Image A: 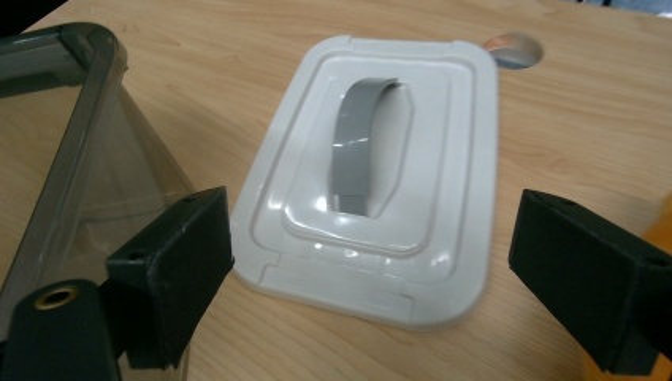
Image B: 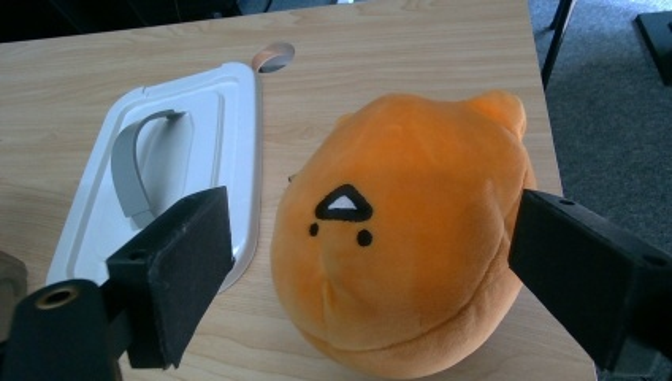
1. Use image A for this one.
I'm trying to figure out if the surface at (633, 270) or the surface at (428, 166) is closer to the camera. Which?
the surface at (633, 270)
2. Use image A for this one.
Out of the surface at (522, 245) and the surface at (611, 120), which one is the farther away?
the surface at (611, 120)
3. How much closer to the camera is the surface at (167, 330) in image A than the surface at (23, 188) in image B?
27.8 centimetres
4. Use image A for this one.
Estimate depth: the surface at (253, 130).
29.1 centimetres
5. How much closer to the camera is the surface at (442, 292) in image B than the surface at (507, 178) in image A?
11.7 centimetres
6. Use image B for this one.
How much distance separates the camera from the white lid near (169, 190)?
28.4 centimetres
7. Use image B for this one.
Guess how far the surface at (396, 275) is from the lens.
12.0 centimetres
